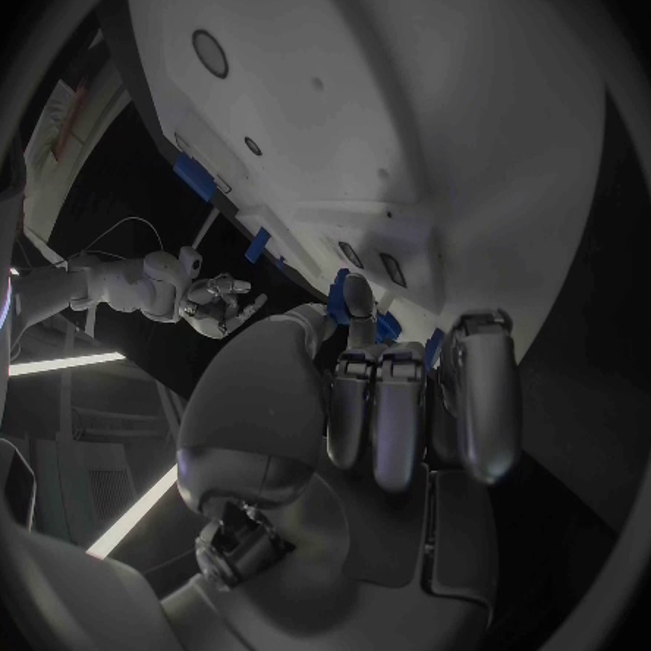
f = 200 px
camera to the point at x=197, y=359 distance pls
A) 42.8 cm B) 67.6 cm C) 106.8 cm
C) 106.8 cm
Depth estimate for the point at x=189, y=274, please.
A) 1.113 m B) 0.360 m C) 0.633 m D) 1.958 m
B) 0.360 m
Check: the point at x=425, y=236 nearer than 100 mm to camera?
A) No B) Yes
B) Yes
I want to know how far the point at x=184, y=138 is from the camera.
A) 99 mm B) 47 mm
A) 99 mm
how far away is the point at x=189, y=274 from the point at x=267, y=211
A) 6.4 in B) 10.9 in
B) 10.9 in
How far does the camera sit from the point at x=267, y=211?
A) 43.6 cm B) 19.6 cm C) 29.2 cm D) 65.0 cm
B) 19.6 cm
